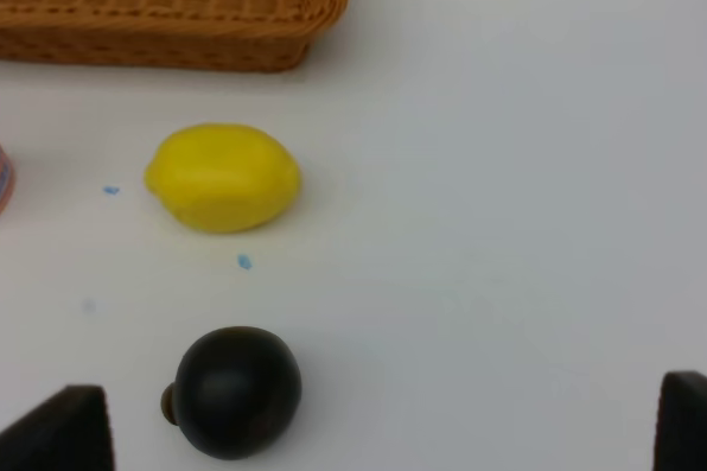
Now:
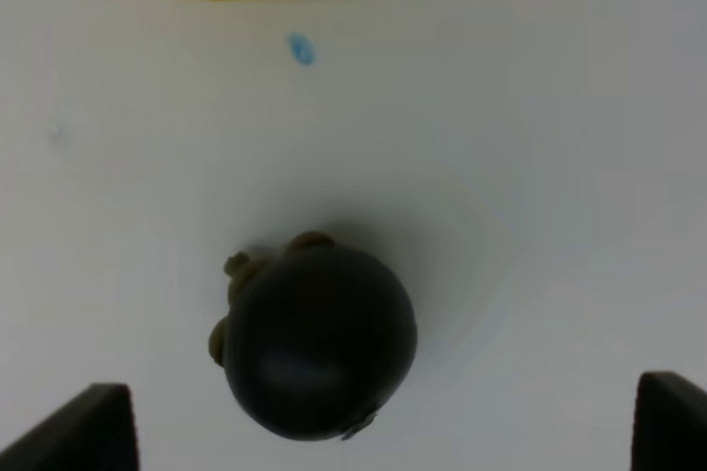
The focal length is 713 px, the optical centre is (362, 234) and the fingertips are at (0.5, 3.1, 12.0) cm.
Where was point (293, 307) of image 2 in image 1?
[220, 348]
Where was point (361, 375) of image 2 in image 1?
[262, 388]
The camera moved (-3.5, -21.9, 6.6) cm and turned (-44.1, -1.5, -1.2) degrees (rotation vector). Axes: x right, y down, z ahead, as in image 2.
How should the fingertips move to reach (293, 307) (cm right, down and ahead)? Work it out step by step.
In image 1: (220, 348)
Lens distortion: small
Corrected for the turn = (220, 348) rotated by (44.1, 1.5, 1.2) degrees = (217, -268)
Shift in y = -268 − 307 = -575 px
Pixels from centre = -268 − 234 = -502 px
Depth = (focal length × move down − pixels from centre × move ahead) ÷ shift = (713 × (-21.9) − (-502) × 6.6) ÷ (-575) = (-15614.7 − (-3313.2)) ÷ (-575) = -12301.5 ÷ (-575) = 21.4 cm
Right of the camera = (x − centre x) × depth ÷ focal length = (293 − 362) × 21.4 ÷ 713 = -2.1 cm
Down from the camera = (y − centre y) × depth ÷ focal length = (307 − 234) × 21.4 ÷ 713 = 2.2 cm
Offset = (right, down, depth) − fingertips = (-2.1, 2.2, 21.4) − (0.5, 3.1, 12.0) = (-2.6, -0.9, 9.4) cm
Would closing now pinch that exact spot? no
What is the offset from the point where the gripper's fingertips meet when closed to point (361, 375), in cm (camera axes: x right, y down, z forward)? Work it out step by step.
In image 1: (262, 388)
Lens distortion: small
Corrected for the turn = (262, 388) rotated by (44.1, 1.5, 1.2) degrees = (271, -212)
Shift in y = -212 − 375 = -587 px
Pixels from centre = -212 − 234 = -446 px
Depth = (focal length × move down − pixels from centre × move ahead) ÷ shift = (713 × (-21.9) − (-446) × 6.6) ÷ (-587) = (-15614.7 − (-2943.6)) ÷ (-587) = -12671.1 ÷ (-587) = 21.6 cm
Right of the camera = (x − centre x) × depth ÷ focal length = (361 − 362) × 21.6 ÷ 713 = 0.0 cm
Down from the camera = (y − centre y) × depth ÷ focal length = (375 − 234) × 21.6 ÷ 713 = 4.3 cm
Offset = (right, down, depth) − fingertips = (0.0, 4.3, 21.6) − (0.5, 3.1, 12.0) = (-0.5, 1.2, 9.6) cm
Would closing now pinch that exact spot? no
